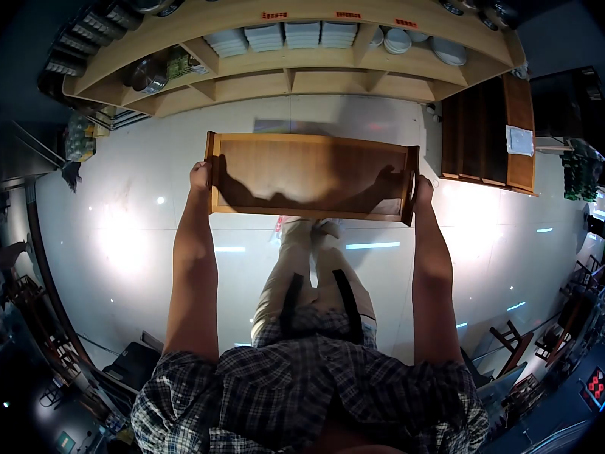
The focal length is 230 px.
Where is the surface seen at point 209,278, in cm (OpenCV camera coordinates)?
(-15.2, 8.6, 35.3)

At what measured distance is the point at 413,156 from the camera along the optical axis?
0.652m

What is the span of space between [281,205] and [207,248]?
353 mm

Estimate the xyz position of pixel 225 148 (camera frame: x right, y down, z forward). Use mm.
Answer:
(-235, -239, 653)

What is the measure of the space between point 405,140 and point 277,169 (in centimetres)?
100.9

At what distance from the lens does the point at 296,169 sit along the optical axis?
67.9cm

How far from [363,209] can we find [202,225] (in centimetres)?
49.2

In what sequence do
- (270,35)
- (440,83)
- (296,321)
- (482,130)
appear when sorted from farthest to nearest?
(440,83) > (482,130) > (270,35) > (296,321)

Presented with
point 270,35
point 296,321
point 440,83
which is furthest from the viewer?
point 440,83

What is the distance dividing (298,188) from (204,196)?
29.3 centimetres

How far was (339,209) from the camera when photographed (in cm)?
72.1

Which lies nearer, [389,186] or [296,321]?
[296,321]

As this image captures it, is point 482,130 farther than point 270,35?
Yes

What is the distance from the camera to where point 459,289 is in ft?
5.236

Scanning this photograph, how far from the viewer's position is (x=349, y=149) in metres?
0.659

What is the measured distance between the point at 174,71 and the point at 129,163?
0.971m

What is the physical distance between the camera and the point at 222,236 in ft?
4.564

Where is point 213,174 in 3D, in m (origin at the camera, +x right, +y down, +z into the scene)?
(-0.276, -0.160, 0.667)

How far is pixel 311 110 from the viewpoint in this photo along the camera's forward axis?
122.6 centimetres

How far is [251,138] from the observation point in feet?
2.141

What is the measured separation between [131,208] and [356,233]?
162.4 centimetres

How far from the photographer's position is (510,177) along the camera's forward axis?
0.677m

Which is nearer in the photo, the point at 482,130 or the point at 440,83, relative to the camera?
the point at 482,130
